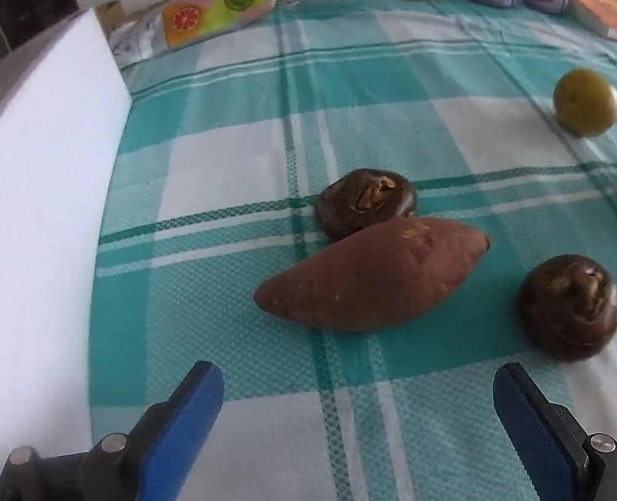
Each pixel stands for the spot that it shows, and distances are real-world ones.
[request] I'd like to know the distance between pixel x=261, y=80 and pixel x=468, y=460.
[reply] 27.9 cm
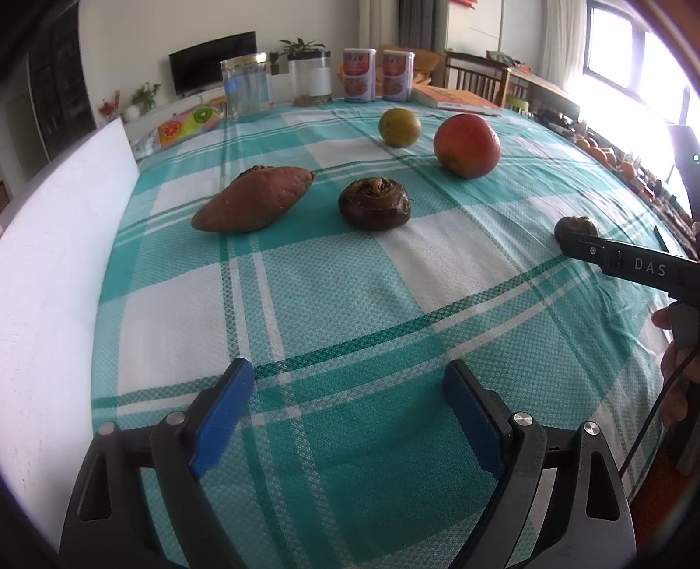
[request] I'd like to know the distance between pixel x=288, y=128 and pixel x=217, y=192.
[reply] 18.7 cm
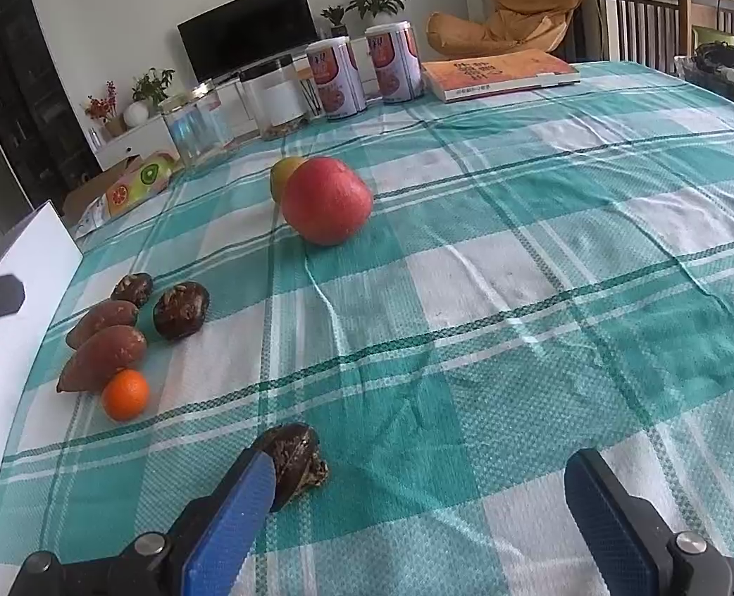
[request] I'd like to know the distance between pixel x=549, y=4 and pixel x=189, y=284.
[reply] 237.5 cm
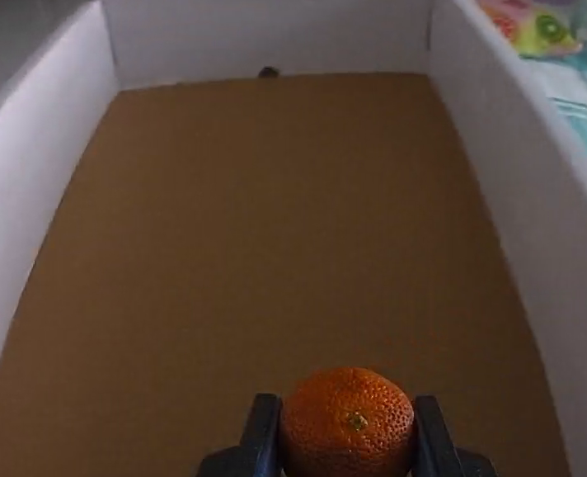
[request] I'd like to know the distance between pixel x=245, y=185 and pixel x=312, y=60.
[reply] 16.0 cm
